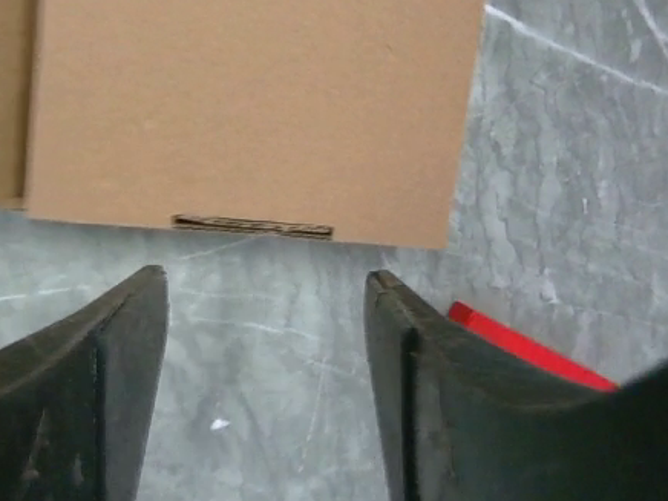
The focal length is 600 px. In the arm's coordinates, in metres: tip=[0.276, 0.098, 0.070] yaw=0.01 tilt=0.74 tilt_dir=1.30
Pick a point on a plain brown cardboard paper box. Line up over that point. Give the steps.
Plain brown cardboard paper box: at (255, 39)
Where the gripper would land: (249, 241)
Error right in the picture ≈ 0.002 m
Error up in the picture ≈ 0.060 m
Picture right, in the arm's axes = (cos(yaw), sin(yaw)) = (cos(0.01), sin(0.01)) = (1.000, 0.010)
Picture up, in the arm's axes = (-sin(yaw), cos(yaw)) = (-0.010, 1.000)
Move = error right · picture right + error up · picture up = 0.002 · (1.000, 0.010) + 0.060 · (-0.010, 1.000) = (0.001, 0.060) m
Target = tip + move = (0.276, 0.098) + (0.001, 0.060) = (0.277, 0.158) m
Distance to move = √(0.001² + 0.060²) = 0.060 m
Lined up to begin with (within 0.02 m)? 0.060 ≥ 0.02, so no
